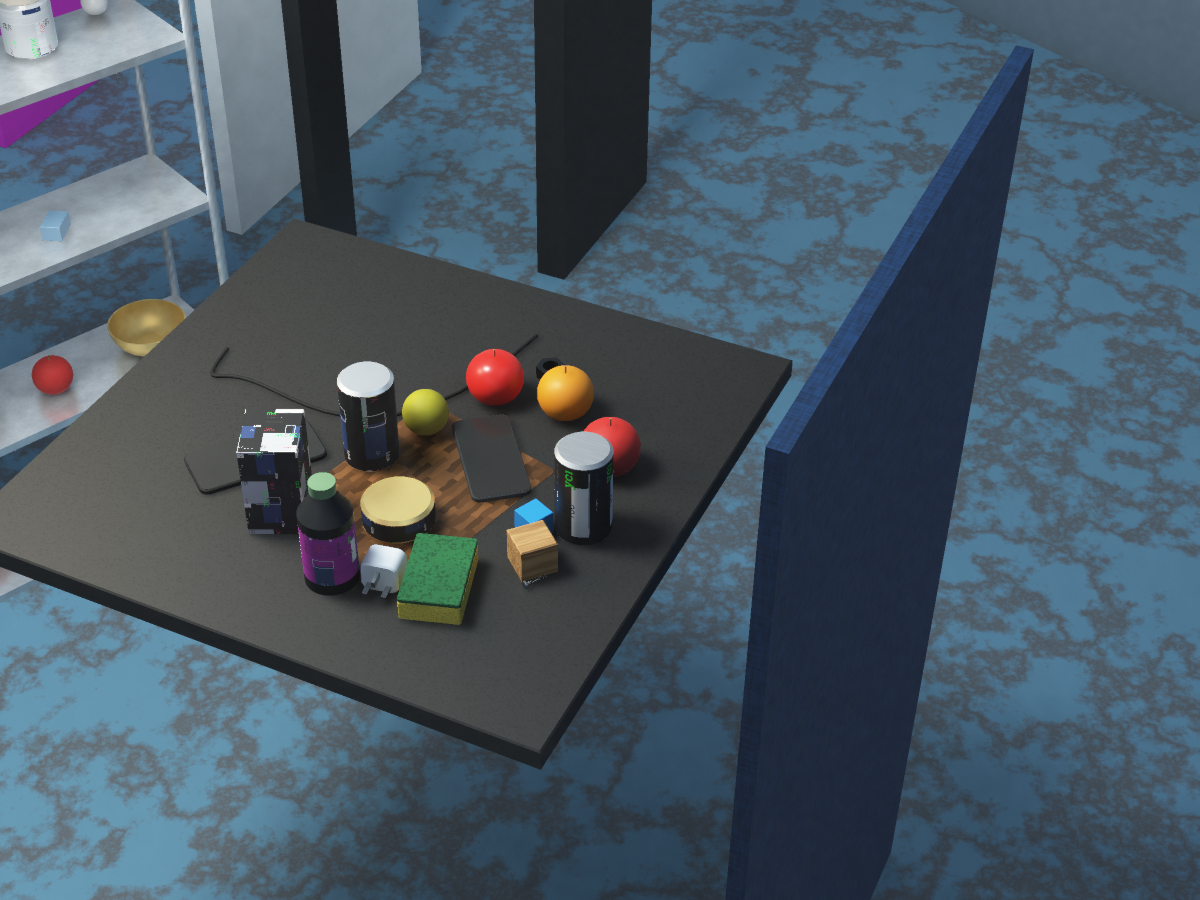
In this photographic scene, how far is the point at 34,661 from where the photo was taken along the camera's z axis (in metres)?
3.220

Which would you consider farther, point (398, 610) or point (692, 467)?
point (692, 467)

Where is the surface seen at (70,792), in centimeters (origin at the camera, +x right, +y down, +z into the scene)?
(-84.7, 54.8, 300.4)

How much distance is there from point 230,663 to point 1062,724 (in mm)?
1412

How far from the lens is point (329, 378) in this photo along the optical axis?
237.6cm

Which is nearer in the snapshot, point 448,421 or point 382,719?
point 448,421

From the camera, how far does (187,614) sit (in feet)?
6.747

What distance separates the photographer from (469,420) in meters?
2.302

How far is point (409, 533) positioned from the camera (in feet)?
6.998

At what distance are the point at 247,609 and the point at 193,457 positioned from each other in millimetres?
265

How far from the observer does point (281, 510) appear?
2131 millimetres

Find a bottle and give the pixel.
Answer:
(327, 538)

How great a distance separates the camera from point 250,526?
7.041ft

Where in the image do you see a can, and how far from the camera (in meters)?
[368, 416], 2.178 meters

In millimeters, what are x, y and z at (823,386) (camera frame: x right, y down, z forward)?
(188, -53, 1578)

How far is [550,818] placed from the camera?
2.975 meters

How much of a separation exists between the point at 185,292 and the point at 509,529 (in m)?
2.144

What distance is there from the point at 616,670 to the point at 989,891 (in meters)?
0.727

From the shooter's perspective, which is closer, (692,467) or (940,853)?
(692,467)
